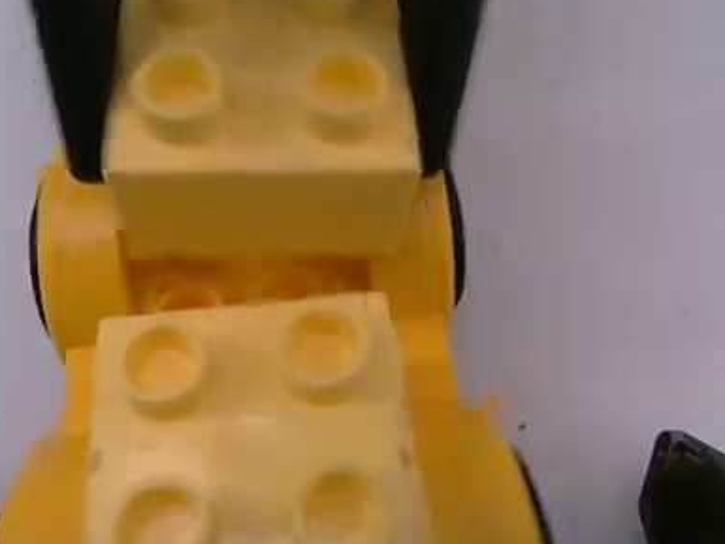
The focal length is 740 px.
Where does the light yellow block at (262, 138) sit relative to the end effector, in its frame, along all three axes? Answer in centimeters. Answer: left 0.2; up 4.5; forward 0.4
